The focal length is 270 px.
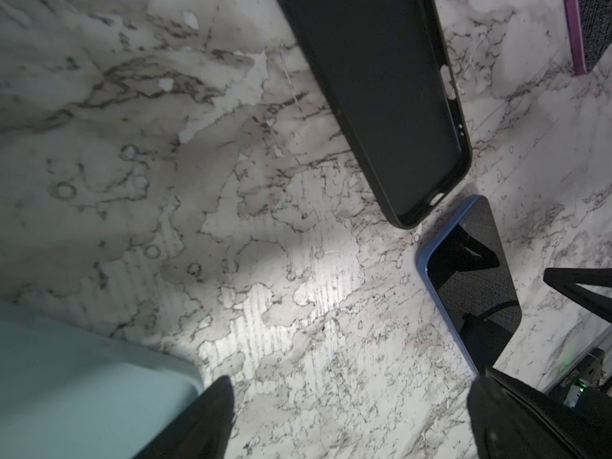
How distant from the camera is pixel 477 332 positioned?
20.1 centimetres

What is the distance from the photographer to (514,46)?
0.580ft

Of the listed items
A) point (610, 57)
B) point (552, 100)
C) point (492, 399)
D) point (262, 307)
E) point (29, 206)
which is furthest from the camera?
point (610, 57)

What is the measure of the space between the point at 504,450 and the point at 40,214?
15.4 centimetres

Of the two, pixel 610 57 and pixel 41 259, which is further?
pixel 610 57

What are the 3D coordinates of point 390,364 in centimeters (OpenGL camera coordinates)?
(5.8, -8.6, -17.7)

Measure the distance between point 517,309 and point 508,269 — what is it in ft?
0.153

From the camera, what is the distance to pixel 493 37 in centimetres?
16.8

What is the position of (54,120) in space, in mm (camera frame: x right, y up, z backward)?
(-78, 32, -102)

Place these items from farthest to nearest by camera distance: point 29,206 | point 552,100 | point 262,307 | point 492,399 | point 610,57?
point 610,57 > point 552,100 > point 262,307 > point 29,206 > point 492,399

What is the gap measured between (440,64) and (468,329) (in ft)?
0.577

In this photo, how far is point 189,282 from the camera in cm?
12.3

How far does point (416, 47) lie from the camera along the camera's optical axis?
14.4 cm

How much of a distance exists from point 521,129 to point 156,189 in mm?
247

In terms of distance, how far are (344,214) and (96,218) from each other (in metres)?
0.102

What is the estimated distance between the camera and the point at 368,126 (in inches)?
5.57

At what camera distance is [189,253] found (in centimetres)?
12.2

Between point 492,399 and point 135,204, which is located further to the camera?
point 135,204

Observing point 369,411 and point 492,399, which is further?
point 369,411

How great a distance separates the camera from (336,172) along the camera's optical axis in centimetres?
14.1

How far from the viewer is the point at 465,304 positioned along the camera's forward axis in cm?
18.8

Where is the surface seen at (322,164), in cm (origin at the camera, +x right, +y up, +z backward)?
(0.9, 3.0, -13.7)

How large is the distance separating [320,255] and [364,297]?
40mm
